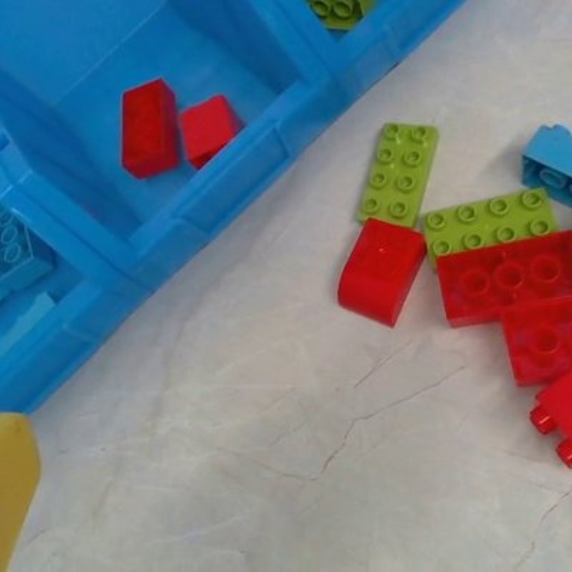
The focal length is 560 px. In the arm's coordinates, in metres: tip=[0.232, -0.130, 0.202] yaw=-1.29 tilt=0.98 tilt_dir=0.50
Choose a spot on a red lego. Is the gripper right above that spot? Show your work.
Red lego: at (388, 253)
Where the gripper would land: (447, 494)
Error right in the picture ≈ -0.014 m
Error up in the picture ≈ 0.111 m
Picture right, in the arm's axes = (cos(yaw), sin(yaw)) = (cos(-1.29), sin(-1.29)) = (0.277, -0.961)
Picture up, in the arm's axes = (-sin(yaw), cos(yaw)) = (0.961, 0.277)
Move = error right * picture right + error up * picture up = -0.014 * (0.277, -0.961) + 0.111 * (0.961, 0.277) = (0.103, 0.044) m
Goal = tip + move = (0.232, -0.130) + (0.103, 0.044) = (0.335, -0.086) m
Distance to move = sqrt(0.103^2 + 0.044^2) = 0.112 m
Lined up (within 0.02 m)? 0.112 >= 0.02, so no
